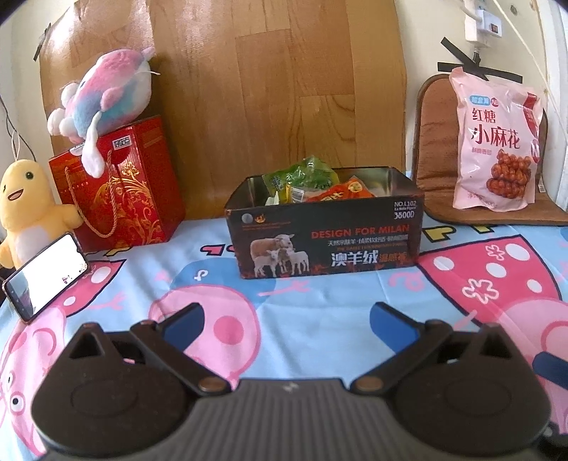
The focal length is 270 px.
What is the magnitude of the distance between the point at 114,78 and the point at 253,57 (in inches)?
8.39

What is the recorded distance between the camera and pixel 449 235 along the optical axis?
12.39 inches

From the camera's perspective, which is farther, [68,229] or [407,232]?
[68,229]

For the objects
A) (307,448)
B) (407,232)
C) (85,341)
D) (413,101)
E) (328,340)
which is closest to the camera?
(307,448)

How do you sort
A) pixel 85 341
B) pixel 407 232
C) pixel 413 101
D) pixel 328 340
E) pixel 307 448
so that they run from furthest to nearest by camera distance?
pixel 413 101 > pixel 407 232 > pixel 328 340 > pixel 85 341 > pixel 307 448

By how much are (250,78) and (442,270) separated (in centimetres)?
38.4

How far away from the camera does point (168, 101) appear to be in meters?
0.375

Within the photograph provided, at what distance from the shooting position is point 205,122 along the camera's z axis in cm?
39.9

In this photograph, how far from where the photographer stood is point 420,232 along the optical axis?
0.253 metres

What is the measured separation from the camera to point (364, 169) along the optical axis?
0.342 meters

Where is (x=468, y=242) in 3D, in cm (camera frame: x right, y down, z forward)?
(23.5, -0.2, 29.3)

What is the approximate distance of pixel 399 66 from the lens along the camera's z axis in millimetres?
323

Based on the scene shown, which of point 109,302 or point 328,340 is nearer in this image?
point 328,340

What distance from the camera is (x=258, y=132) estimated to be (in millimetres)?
408

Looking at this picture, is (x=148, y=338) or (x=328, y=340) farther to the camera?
(x=328, y=340)

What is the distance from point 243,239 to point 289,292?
7.0 cm

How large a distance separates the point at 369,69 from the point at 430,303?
0.346 m

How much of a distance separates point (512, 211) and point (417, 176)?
19.5cm

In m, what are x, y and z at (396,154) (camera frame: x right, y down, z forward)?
(0.189, -0.161, 0.428)

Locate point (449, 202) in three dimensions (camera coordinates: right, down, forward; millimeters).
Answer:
(274, -71, 393)

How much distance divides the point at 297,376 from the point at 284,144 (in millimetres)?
359

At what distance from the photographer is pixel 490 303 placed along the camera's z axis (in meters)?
0.202

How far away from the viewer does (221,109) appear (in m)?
0.386
